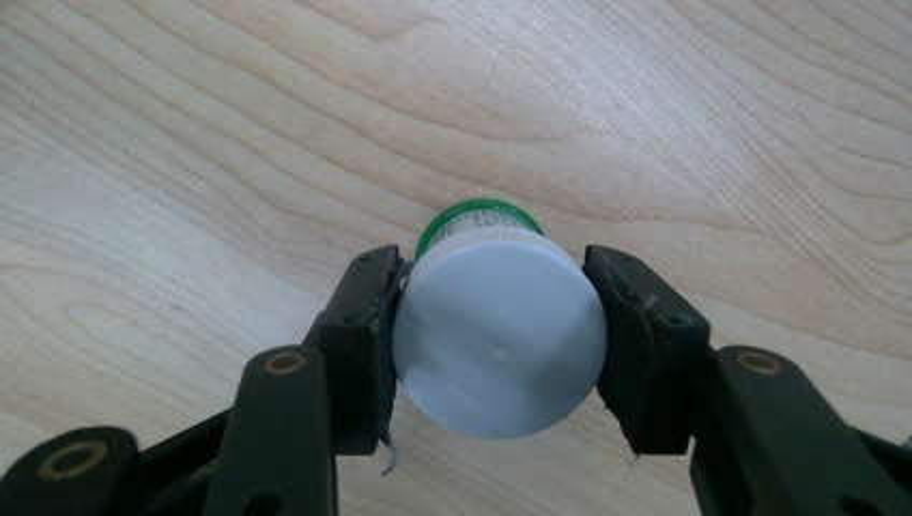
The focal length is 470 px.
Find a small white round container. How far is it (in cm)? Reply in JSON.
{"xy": [497, 327], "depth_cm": 8.4}
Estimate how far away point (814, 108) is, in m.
0.124
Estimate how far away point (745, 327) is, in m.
0.142
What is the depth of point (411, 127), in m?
0.127
